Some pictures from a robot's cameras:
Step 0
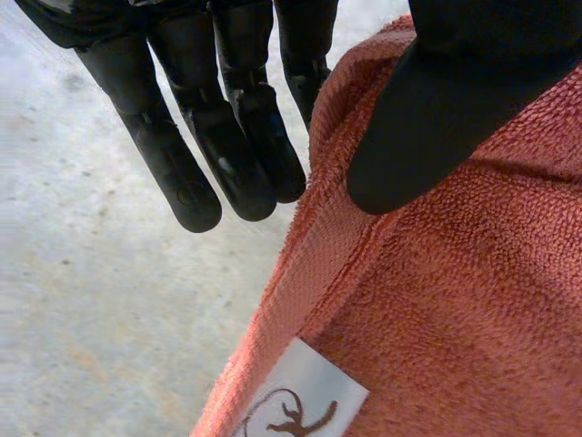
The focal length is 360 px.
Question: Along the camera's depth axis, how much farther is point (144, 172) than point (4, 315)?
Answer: My estimate is 0.118 m.

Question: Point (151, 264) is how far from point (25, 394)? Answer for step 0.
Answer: roughly 0.257 m

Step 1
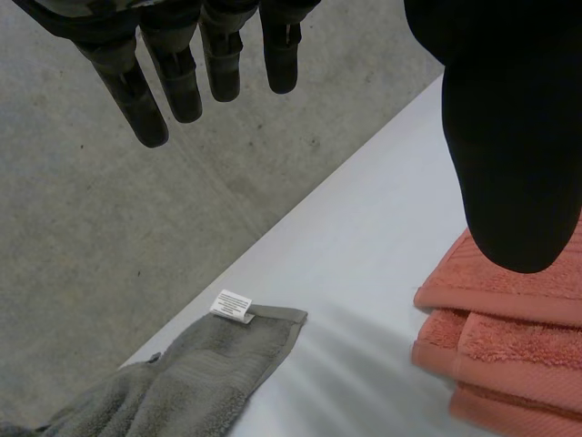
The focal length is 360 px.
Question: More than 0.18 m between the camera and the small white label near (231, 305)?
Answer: Yes

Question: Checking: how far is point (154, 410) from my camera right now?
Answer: About 0.292 m.

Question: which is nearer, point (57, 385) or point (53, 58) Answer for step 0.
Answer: Point (57, 385) is in front.

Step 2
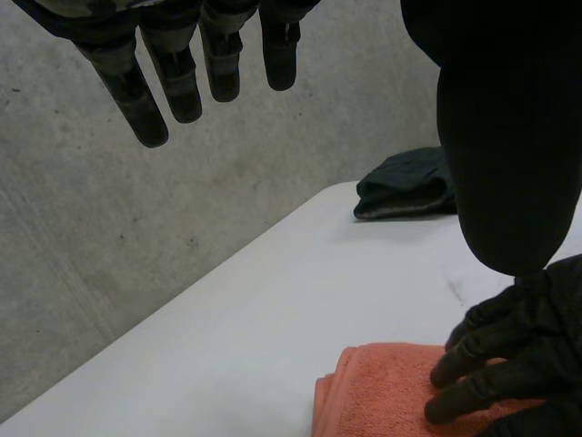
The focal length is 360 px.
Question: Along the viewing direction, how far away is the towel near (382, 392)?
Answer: 0.253 m.

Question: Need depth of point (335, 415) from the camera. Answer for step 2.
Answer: Somewhere near 0.246 m.

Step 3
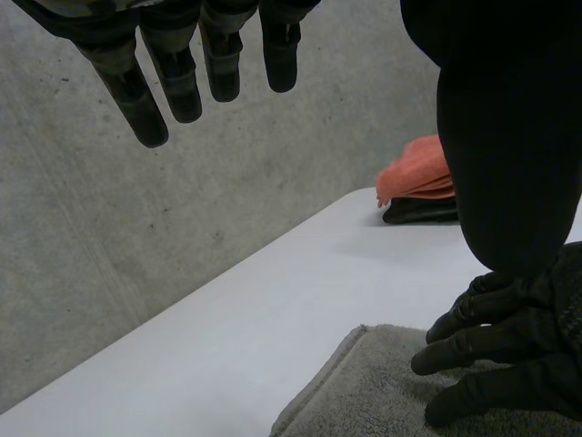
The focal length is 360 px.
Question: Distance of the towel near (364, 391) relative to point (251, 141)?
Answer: It comes to 0.625 m.

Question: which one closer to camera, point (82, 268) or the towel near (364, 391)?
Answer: the towel near (364, 391)

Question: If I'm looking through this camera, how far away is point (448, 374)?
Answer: That's 0.255 m.

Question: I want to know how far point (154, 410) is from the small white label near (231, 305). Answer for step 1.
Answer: About 0.113 m.

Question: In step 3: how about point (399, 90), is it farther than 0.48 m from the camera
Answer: Yes

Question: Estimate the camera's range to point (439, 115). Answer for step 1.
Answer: 0.612 m from the camera.

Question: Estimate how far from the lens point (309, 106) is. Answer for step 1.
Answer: 0.737 m, roughly.

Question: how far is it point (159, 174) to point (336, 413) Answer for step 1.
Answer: About 0.513 m, straight-line.

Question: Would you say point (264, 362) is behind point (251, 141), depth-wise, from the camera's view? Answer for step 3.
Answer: No

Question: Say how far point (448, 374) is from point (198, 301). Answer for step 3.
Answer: Estimated: 0.483 m.

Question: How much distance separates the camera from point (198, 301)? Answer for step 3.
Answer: I'd say 0.645 m.

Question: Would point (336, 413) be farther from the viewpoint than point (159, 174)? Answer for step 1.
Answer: No

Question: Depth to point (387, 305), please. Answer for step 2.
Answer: I'd say 0.410 m.

